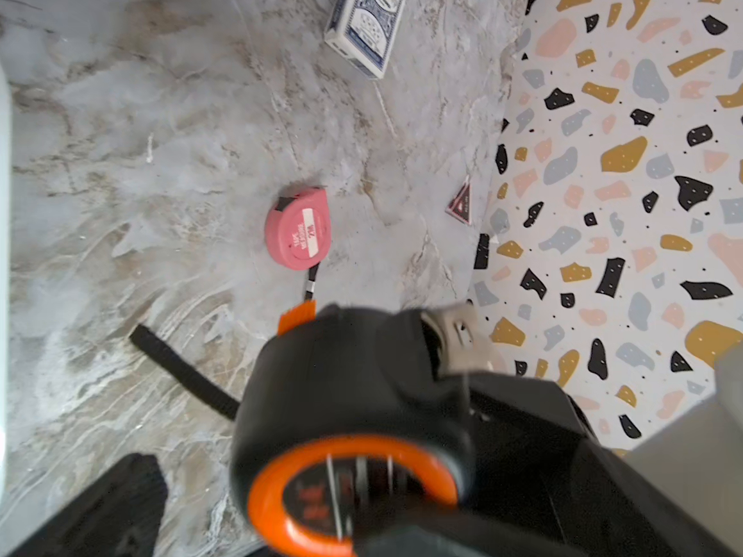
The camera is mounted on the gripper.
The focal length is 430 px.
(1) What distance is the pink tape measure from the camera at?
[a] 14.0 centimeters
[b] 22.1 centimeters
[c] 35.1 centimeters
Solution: [c] 35.1 centimeters
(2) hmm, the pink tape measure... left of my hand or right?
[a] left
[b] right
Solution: [a] left
